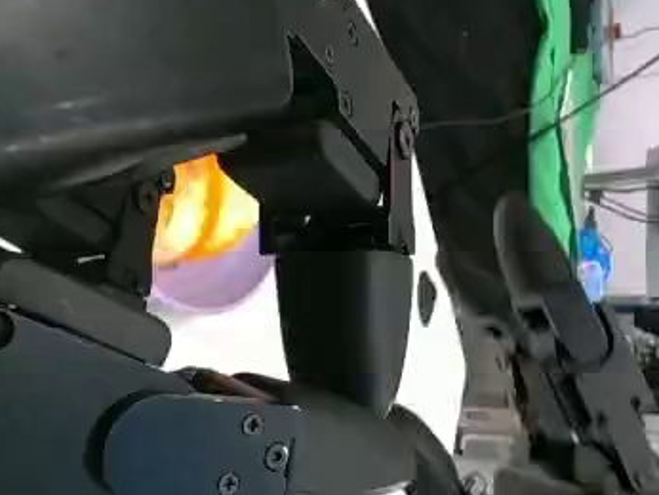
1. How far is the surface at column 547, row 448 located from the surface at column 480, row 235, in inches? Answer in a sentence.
The surface at column 547, row 448 and the surface at column 480, row 235 are 33.7 inches apart.
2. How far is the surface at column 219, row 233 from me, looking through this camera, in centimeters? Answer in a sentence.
The distance from the camera to the surface at column 219, row 233 is 31.3 centimeters.
